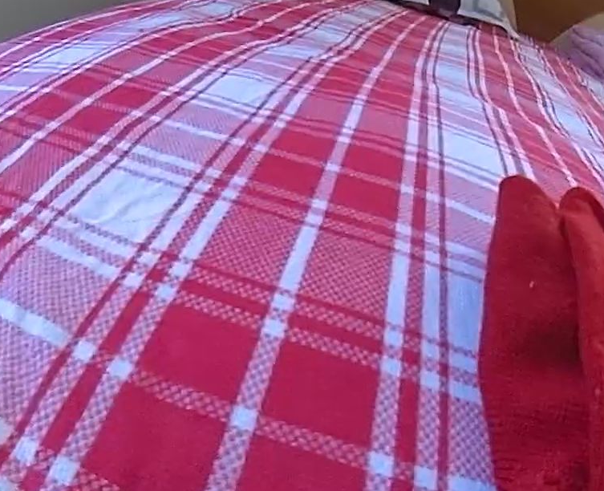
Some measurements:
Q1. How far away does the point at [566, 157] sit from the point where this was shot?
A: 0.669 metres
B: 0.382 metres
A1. B: 0.382 metres

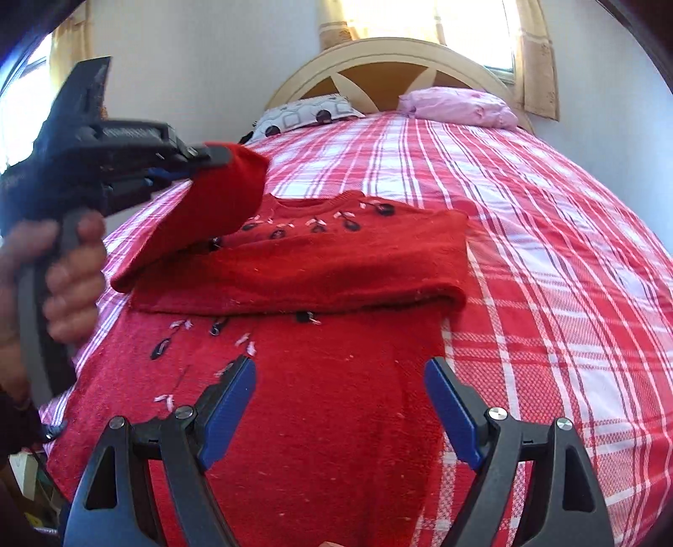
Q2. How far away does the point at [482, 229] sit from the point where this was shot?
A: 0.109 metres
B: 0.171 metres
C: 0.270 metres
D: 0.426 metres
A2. C: 0.270 metres

